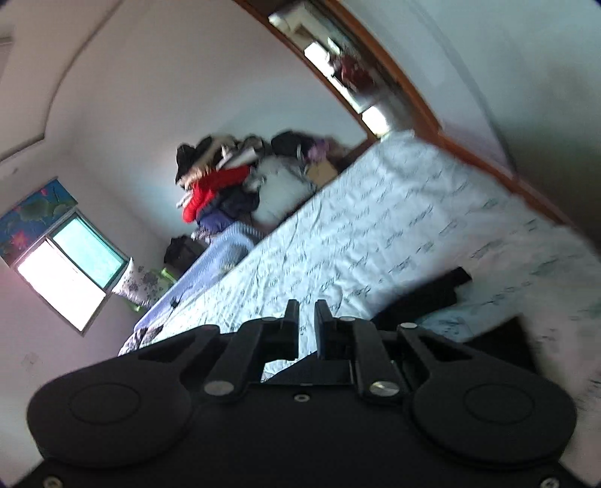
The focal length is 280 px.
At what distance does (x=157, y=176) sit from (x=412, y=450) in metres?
3.24

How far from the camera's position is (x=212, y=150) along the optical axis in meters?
2.32

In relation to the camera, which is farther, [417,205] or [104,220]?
[104,220]

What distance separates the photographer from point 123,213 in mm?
2979

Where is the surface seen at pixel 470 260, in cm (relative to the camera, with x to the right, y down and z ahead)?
(19.5, 2.2, 28.4)

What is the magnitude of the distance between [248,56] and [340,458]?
2715 millimetres

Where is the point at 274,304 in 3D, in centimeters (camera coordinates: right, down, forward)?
(-5.9, 12.6, 55.1)

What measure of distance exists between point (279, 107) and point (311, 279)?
7.390 feet

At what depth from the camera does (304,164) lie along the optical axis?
2.30 m

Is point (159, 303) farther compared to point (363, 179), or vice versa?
point (159, 303)

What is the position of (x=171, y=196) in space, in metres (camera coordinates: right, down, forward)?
(-1.479, -0.513, 2.858)

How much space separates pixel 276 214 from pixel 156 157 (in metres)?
1.57

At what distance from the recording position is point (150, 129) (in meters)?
2.44

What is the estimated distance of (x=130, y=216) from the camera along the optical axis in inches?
119.67

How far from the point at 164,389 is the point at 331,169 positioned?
2274mm

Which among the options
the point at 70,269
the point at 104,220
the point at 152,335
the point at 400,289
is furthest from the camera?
the point at 104,220

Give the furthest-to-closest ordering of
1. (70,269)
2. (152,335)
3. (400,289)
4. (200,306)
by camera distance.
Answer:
(70,269)
(152,335)
(200,306)
(400,289)

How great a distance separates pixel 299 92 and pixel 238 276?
2.05 m

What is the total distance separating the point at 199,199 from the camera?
6.965 feet

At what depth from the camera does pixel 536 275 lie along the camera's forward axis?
0.20m

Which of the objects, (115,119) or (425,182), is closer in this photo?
(425,182)

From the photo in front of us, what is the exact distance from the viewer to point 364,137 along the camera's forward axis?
96.45 inches

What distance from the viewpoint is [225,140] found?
2.37m
